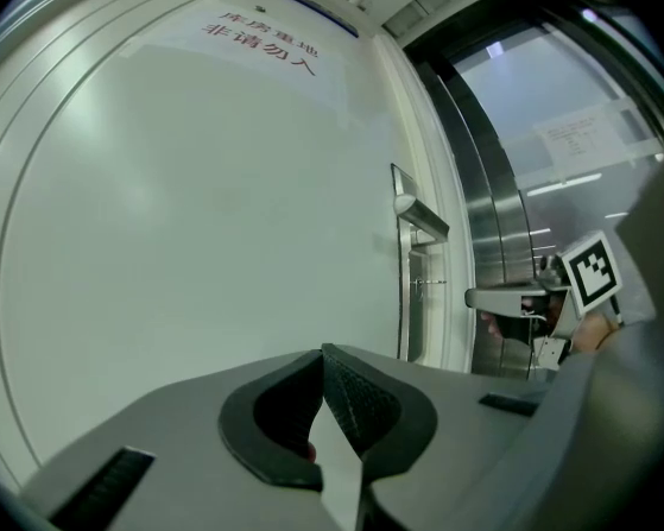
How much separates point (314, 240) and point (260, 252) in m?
0.05

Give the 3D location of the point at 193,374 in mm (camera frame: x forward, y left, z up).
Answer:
(95, 98, -80)

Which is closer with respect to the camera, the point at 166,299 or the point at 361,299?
the point at 166,299

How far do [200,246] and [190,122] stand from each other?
113mm

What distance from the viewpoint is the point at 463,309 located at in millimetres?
297

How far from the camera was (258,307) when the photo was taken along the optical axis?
0.13m

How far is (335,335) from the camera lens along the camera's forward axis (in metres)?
0.17

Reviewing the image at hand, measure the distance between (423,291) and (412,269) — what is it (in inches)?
1.91

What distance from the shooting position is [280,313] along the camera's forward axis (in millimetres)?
143

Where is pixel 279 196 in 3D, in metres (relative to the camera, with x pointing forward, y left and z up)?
(0.151, 0.047, 0.063)

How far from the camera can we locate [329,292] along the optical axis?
0.17 metres

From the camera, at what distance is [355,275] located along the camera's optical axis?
0.20 meters

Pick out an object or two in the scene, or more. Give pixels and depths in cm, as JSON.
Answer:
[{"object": "plate", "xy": [405, 182], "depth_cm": 28.9}]

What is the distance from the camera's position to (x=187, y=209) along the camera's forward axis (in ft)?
0.34

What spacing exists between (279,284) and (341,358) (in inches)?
3.16

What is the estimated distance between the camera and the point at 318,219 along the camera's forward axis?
0.17 m

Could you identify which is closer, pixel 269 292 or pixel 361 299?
pixel 269 292

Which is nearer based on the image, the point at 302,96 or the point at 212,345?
the point at 212,345
